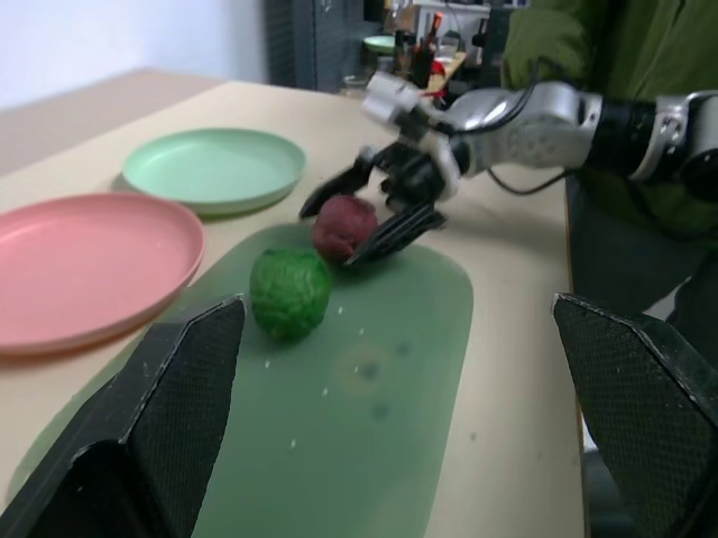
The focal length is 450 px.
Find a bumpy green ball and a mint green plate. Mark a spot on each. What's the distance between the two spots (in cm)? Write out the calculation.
Bumpy green ball: at (290, 280), depth ≈ 27.1 cm
Mint green plate: at (215, 170), depth ≈ 49.6 cm
Difference across the image ≈ 16.8 cm
Depth difference = 49.6 - 27.1 = 22.5 cm
Total distance = √(difference across the image² + depth difference²) = √(16.8² + 22.5²) = 28.1 cm
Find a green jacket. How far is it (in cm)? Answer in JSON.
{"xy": [629, 49], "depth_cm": 52.6}
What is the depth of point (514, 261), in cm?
39.0
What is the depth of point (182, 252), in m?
0.364
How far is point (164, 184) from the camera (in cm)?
46.0
